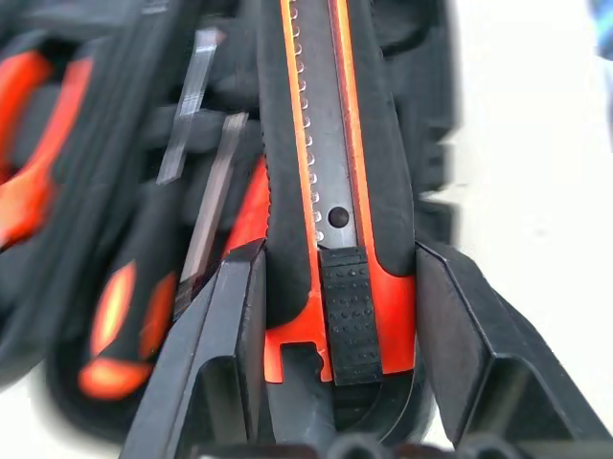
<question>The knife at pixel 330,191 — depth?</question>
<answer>4.0 inches</answer>
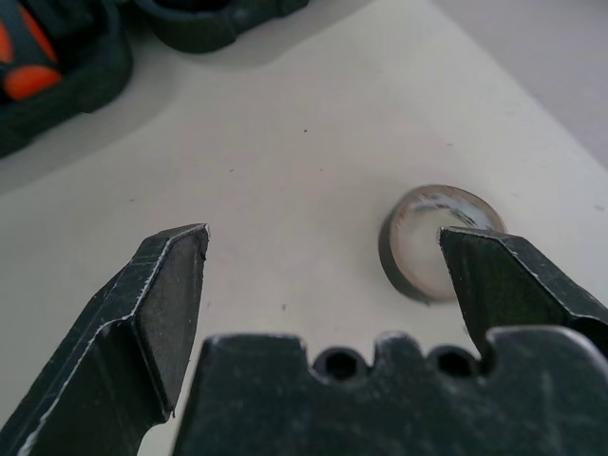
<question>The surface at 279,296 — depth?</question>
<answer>6.1 inches</answer>
